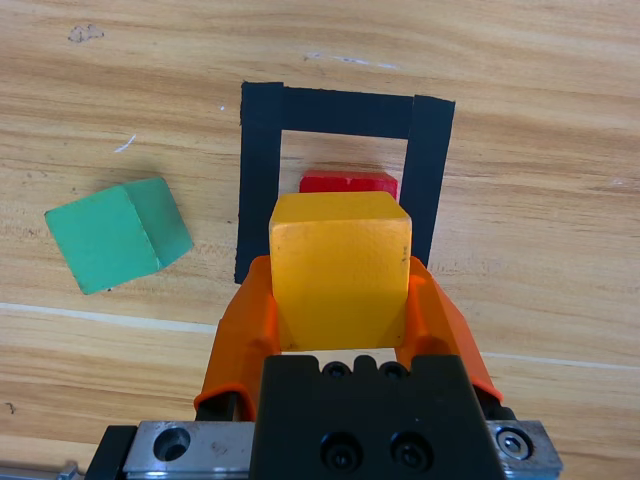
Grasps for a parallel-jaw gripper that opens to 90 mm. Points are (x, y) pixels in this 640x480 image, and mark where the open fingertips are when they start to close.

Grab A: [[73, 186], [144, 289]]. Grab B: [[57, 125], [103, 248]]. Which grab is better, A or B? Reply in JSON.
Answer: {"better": "A", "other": "finger_hits_object"}

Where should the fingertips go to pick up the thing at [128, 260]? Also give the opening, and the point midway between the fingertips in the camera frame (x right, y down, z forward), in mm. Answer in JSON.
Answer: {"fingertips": [[95, 165], [177, 283]], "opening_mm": 70, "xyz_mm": [-92, -11, 197]}

